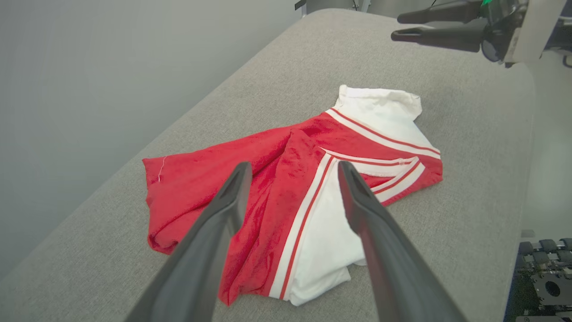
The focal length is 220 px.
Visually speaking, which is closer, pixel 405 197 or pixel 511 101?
pixel 405 197

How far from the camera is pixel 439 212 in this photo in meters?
0.246

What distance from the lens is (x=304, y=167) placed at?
0.259 meters

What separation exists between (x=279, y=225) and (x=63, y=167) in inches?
19.35

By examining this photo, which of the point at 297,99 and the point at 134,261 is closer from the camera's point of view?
the point at 134,261

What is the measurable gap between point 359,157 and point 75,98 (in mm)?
511

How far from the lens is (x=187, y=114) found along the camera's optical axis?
39.3 cm

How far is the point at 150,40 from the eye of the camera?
44.1 cm

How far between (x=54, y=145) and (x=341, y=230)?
0.539m

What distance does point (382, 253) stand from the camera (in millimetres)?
64

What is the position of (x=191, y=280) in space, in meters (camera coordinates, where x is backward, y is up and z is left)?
(-0.055, -0.033, 0.024)

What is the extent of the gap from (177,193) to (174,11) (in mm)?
418

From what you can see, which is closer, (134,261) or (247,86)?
(134,261)

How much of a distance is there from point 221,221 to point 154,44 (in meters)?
0.524

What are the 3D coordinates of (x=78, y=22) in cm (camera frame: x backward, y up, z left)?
(-34.1, 22.0, 34.5)

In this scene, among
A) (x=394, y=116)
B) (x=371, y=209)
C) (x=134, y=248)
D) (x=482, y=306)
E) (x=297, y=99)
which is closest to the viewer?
(x=371, y=209)

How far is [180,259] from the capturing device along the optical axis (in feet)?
0.189

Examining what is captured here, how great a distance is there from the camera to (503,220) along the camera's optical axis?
24.1 centimetres

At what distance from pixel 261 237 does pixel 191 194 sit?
9.1 cm

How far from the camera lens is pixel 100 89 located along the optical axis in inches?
16.31

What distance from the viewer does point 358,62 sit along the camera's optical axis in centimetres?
40.0

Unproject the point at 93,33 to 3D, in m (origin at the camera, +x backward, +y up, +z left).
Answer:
(-0.364, 0.213, 0.337)

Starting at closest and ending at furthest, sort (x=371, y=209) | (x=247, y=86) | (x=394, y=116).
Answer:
(x=371, y=209)
(x=394, y=116)
(x=247, y=86)
